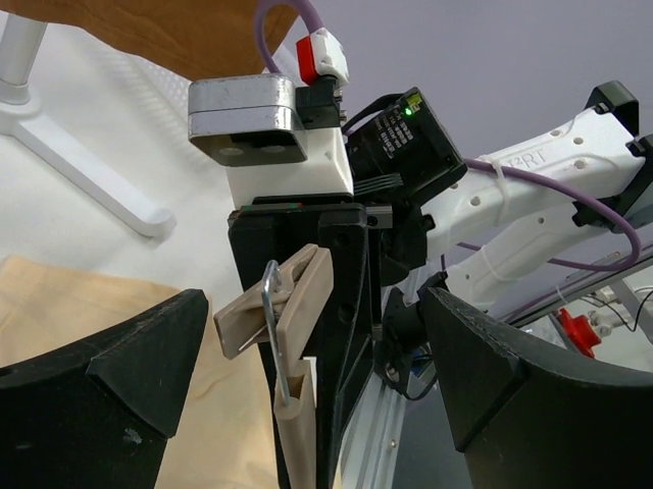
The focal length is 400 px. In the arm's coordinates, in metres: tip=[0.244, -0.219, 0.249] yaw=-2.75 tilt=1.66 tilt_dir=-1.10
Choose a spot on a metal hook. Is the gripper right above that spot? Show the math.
Metal hook: pixel (270, 280)
Where the gripper would land: (313, 293)
Gap right in the picture ≈ -0.019 m
Gap up in the picture ≈ -0.005 m (as if seen from straight overhead; perspective puts the point's pixel above the landing spot)
Picture right, in the arm's axes = (cos(yaw), sin(yaw)) = (cos(-2.75), sin(-2.75)) = (-0.924, -0.382)
Picture up, in the arm's axes = (-sin(yaw), cos(yaw)) = (0.382, -0.924)
Move = gap right × picture right + gap up × picture up = -0.019 × (-0.924, -0.382) + (-0.005) × (0.382, -0.924) = (0.016, 0.012) m
Target = tip + move = (0.244, -0.219) + (0.016, 0.012) = (0.260, -0.207) m
Distance to move = √(0.016² + 0.012²) = 0.02000 m
Lined up (within 0.02 m)? 0.02000 ≥ 0.02, so no
